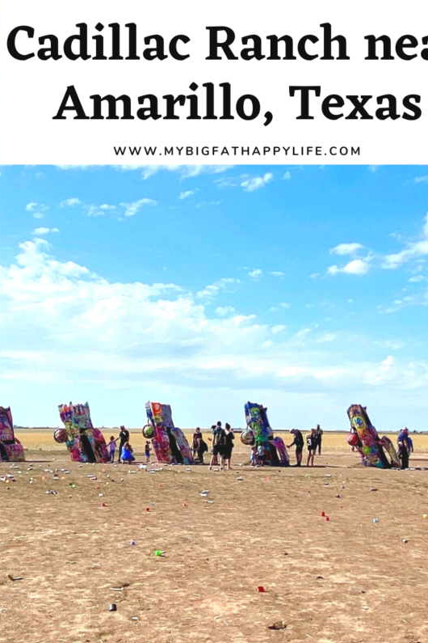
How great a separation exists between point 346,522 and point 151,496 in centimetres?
608

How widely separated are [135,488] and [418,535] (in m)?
9.33

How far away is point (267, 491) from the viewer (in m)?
19.4

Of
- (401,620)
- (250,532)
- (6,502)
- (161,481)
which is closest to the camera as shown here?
(401,620)

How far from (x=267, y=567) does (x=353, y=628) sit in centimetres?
270

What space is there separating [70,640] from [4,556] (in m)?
3.79

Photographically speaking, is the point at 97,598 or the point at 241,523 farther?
the point at 241,523

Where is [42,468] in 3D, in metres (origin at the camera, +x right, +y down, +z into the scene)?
(-7.07, 6.12, 26.06)

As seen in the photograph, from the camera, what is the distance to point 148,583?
9.06 meters

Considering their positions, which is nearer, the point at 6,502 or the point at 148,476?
the point at 6,502

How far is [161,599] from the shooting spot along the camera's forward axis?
27.5ft

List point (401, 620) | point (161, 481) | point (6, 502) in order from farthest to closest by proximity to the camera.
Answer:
point (161, 481), point (6, 502), point (401, 620)

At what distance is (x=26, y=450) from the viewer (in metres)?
44.0

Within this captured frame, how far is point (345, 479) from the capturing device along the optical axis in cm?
2371

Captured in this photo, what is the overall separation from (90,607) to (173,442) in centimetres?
2207

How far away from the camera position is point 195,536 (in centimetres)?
1215

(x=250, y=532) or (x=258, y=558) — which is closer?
(x=258, y=558)

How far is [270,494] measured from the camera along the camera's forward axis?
61.2 ft

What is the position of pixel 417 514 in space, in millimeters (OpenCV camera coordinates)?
(5017, 4792, 15204)

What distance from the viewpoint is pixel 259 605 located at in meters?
8.14

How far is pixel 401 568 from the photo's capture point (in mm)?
9937

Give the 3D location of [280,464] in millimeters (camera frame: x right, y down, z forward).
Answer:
(3302, 7131, 30834)

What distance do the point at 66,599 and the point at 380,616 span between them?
4131 mm
